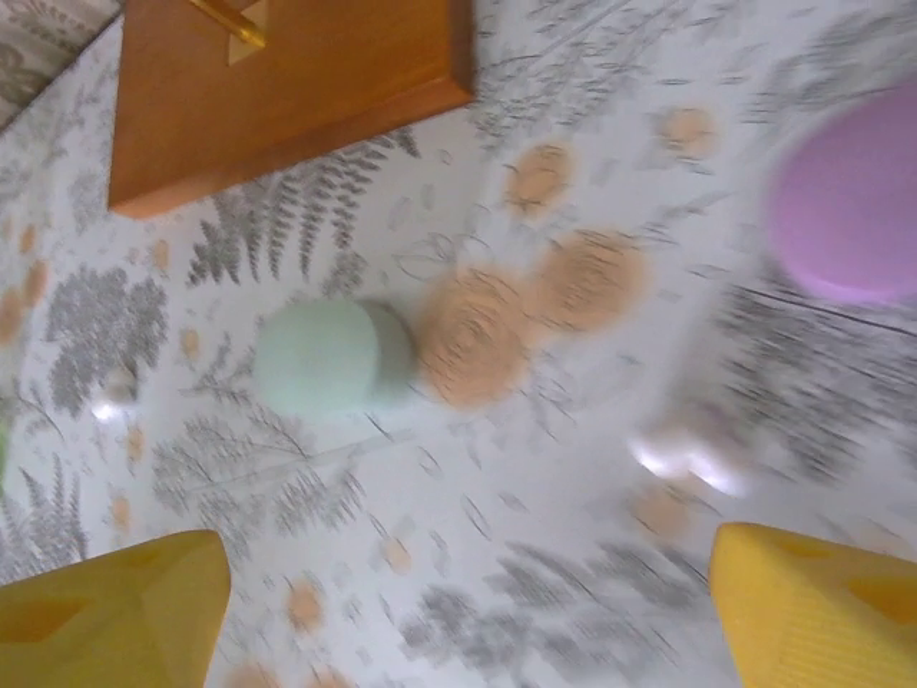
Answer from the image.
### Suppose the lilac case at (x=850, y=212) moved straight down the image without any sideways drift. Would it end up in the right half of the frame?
yes

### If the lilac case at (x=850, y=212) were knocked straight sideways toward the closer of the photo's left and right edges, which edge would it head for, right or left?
right

